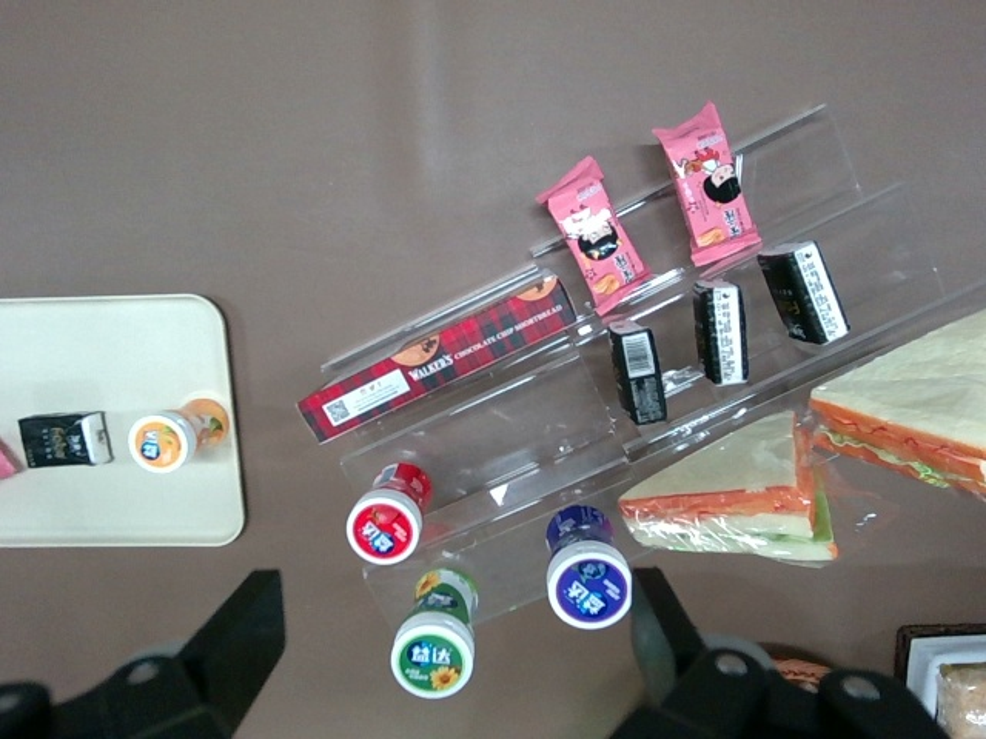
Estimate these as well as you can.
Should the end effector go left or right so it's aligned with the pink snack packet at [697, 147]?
right
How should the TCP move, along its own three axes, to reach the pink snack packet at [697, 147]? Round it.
17 cm to the right, 19 cm up and 36 cm forward
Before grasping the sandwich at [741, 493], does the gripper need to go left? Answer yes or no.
no
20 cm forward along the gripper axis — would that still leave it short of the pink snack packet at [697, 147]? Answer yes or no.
yes
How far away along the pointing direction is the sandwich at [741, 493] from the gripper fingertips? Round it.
21 cm
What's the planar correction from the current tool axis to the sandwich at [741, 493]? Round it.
16 cm to the right and 5 cm down
